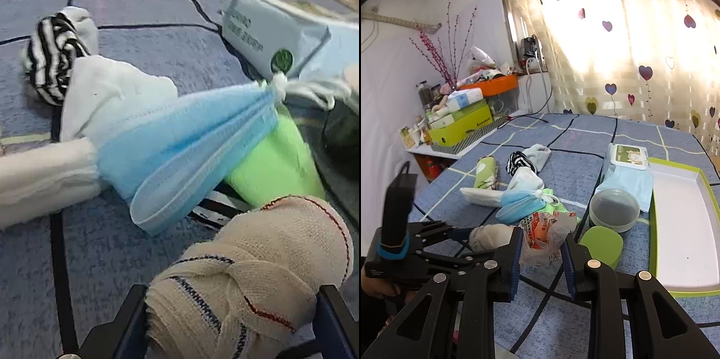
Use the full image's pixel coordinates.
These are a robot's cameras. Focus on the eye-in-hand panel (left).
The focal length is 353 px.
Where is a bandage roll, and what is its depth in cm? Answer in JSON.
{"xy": [254, 283], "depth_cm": 10.3}
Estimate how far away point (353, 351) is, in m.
0.081
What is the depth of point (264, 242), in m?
0.115
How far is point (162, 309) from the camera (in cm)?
9.8
